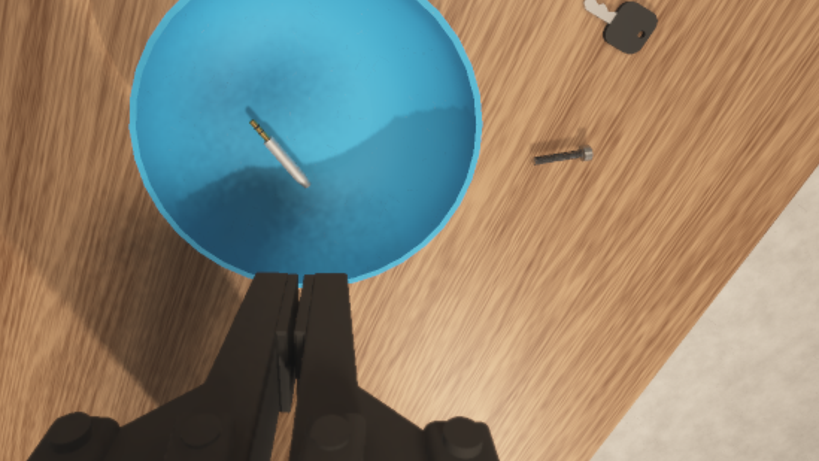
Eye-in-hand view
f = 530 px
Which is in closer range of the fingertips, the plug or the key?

the plug

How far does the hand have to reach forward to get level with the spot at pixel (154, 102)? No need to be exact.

approximately 7 inches

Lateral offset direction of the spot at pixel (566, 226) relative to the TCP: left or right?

right

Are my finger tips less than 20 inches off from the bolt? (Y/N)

Y

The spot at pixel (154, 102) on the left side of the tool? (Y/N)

Y

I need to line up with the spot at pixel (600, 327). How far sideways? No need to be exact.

right: 7 inches

